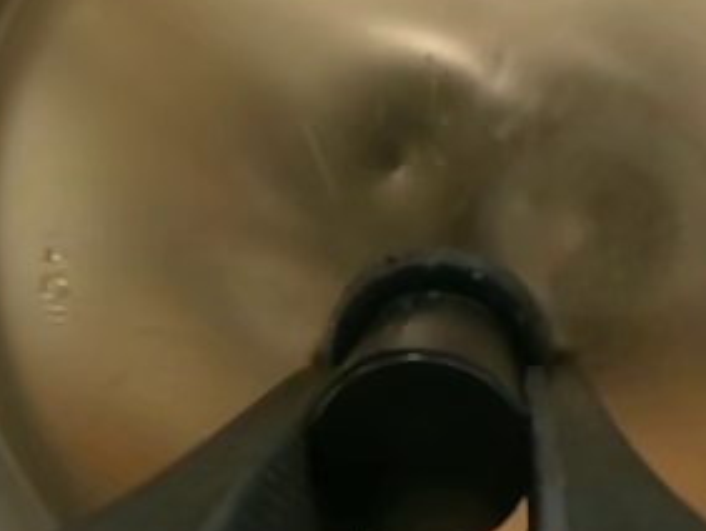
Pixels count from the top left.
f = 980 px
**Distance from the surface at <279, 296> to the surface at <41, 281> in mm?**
Estimated: 40 mm.

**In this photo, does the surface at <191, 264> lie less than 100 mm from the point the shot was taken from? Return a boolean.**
False

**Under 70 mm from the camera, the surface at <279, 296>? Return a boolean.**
False

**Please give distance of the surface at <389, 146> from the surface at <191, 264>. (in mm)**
Around 39 mm.

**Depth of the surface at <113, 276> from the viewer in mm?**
Depth: 171 mm.

